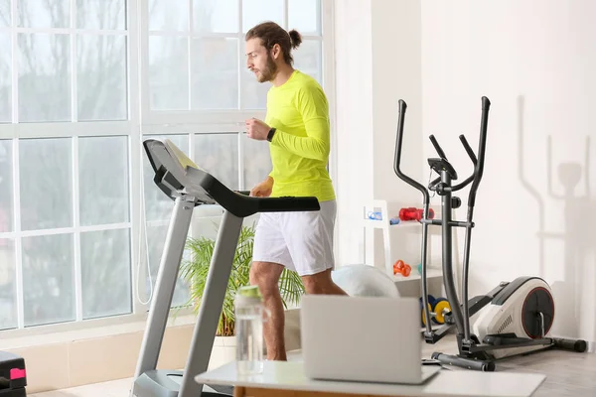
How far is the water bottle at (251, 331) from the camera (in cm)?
227.3
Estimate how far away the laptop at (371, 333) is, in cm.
211.1
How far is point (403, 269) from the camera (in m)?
5.61
